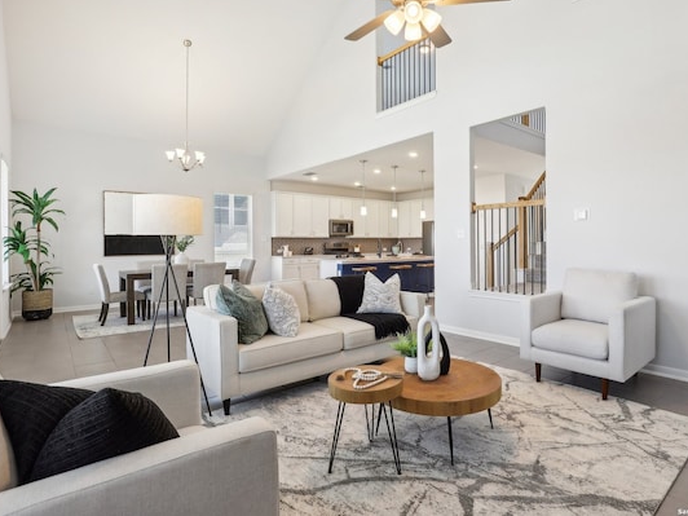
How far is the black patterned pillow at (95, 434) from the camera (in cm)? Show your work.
Opposite edges: (29, 480), (179, 434)
True size: about 40.5 cm
Size in the image = sqrt((179 - 29)^2 + (480 - 434)^2) = 157 px
Focal length: about 410 px
Distance from the camera = focal length * true size / size in the image = 410 * 40.5 / 157 = 105.8 cm
